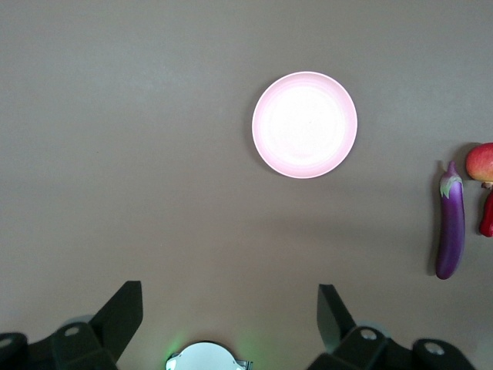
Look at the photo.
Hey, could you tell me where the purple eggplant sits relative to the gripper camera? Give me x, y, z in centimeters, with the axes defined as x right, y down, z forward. 41.0, 8.3, 59.6
